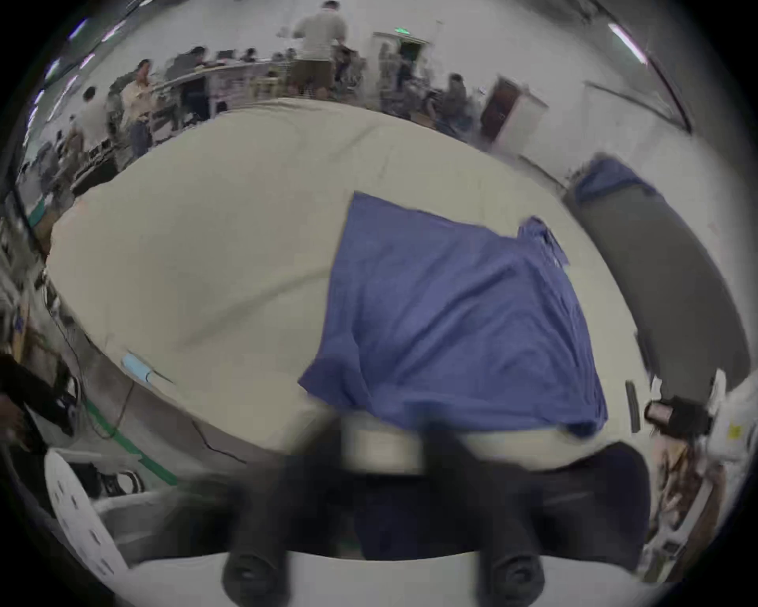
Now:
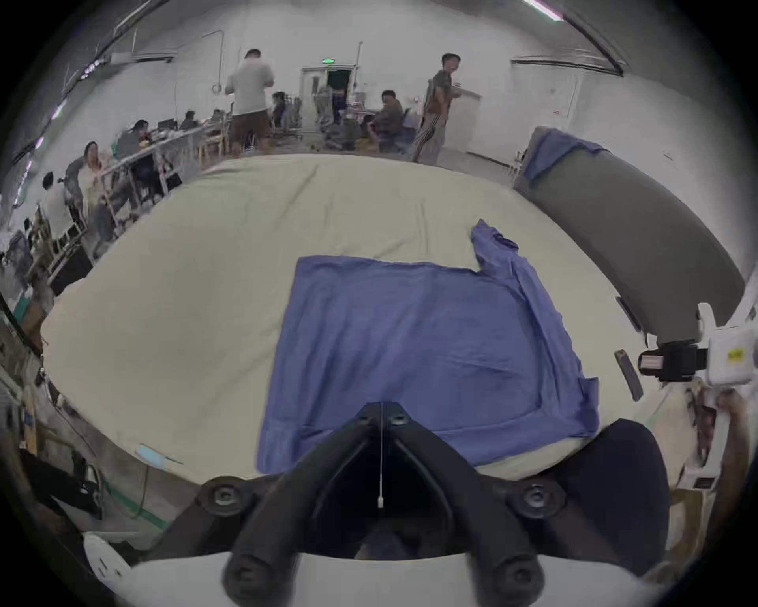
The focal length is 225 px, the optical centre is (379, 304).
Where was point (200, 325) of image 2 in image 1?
[232, 232]
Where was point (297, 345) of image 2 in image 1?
[341, 273]
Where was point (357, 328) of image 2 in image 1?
[408, 273]
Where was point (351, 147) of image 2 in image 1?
[408, 118]
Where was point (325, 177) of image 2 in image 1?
[386, 133]
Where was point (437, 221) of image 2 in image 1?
[491, 202]
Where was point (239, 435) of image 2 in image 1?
[249, 358]
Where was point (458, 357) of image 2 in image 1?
[500, 332]
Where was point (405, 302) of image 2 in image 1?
[458, 263]
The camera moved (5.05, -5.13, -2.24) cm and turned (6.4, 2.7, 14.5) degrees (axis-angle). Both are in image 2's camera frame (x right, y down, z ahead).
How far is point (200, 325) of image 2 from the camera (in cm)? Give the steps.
In image 1: (232, 232)
Lens distortion: too large to triangulate
Estimated depth ~ 29.4 cm
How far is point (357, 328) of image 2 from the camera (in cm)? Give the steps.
In image 1: (408, 273)
Lens distortion: small
Corrected for the turn = (408, 273) rotated by (-6.4, -2.7, -14.5) degrees = (392, 293)
Shift in x = 392 - 357 = 35 px
Pixels from centre = 392 - 379 = 13 px
Depth = (focal length * move right - pixels from centre * move ahead) / shift = (225 * 5.05 - 13 * (-2.24)) / 35 = (1136.25 - (-29.12)) / 35 = 1165.37 / 35 = 33.3 cm
